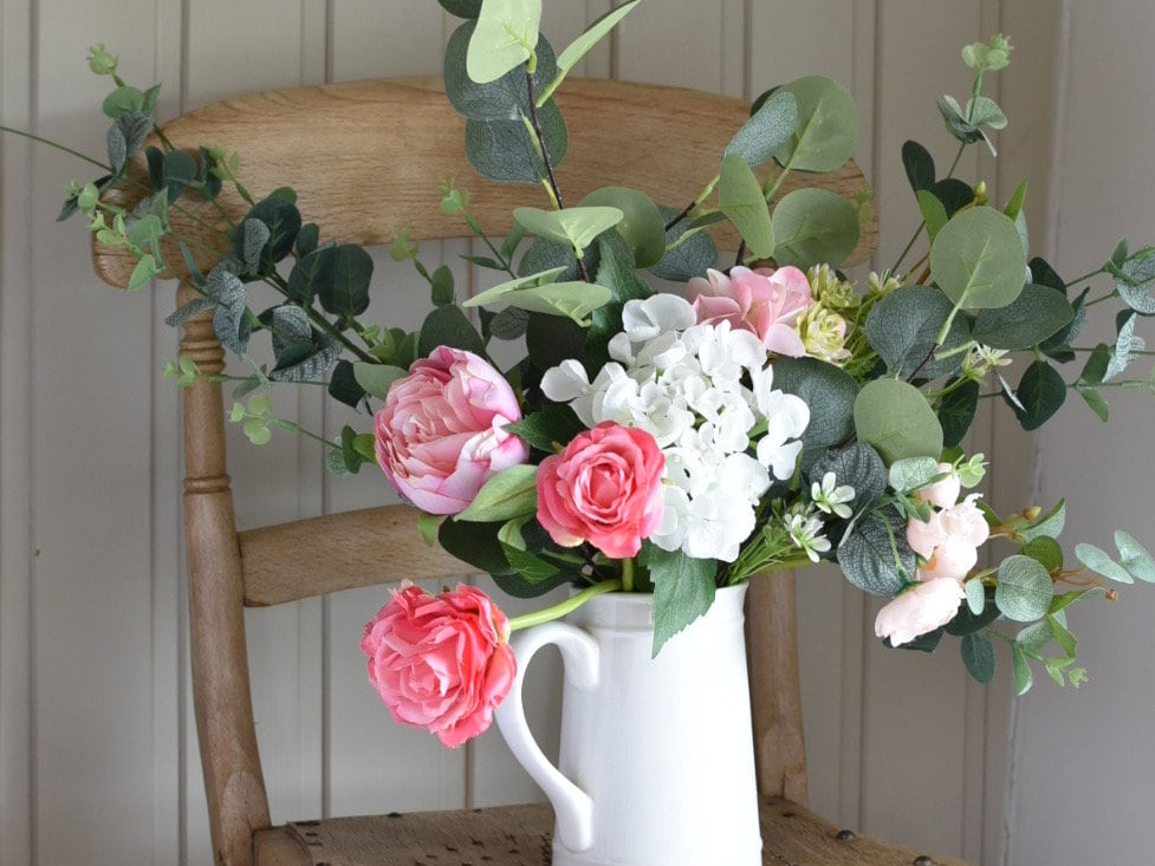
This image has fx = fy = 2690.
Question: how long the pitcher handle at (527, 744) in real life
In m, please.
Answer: The longest side of the pitcher handle at (527, 744) is approximately 0.111m.

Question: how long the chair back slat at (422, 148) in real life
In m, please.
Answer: The longest side of the chair back slat at (422, 148) is approximately 0.446m.

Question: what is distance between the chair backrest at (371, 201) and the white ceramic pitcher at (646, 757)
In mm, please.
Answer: The segment joining the chair backrest at (371, 201) and the white ceramic pitcher at (646, 757) has a length of 405mm.

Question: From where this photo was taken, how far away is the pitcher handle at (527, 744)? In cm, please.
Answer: The distance between the lens and the pitcher handle at (527, 744) is 130.5cm.

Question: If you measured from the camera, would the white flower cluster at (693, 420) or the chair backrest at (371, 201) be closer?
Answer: From the camera's viewpoint, the closer of the white flower cluster at (693, 420) and the chair backrest at (371, 201) is the white flower cluster.

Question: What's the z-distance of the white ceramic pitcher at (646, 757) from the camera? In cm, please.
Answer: Relative to the camera, the white ceramic pitcher at (646, 757) sits at a depth of 132.5cm.

